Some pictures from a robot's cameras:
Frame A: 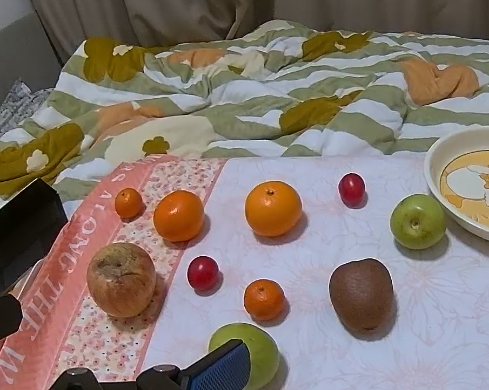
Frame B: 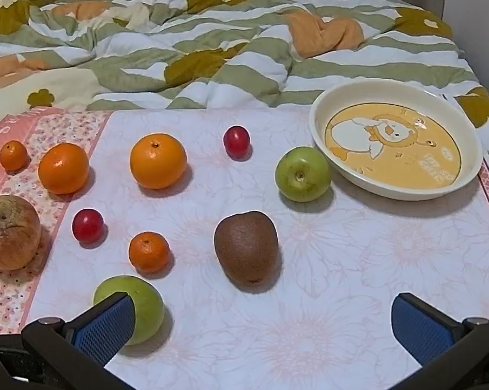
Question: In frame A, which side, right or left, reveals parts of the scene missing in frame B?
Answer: left

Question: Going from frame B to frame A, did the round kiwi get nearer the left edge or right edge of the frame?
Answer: right edge

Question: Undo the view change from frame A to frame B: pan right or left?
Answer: left

